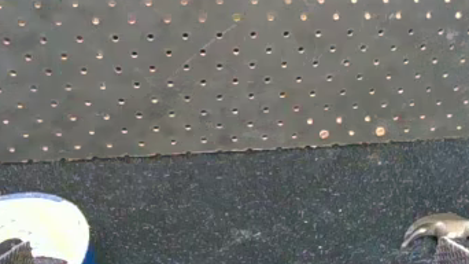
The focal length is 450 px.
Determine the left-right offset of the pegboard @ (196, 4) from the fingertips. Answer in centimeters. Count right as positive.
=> -3.3
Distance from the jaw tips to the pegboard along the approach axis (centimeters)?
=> 25.2
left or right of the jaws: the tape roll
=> left
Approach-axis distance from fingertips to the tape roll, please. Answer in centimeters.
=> 12.9
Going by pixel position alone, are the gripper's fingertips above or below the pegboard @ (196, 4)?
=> below
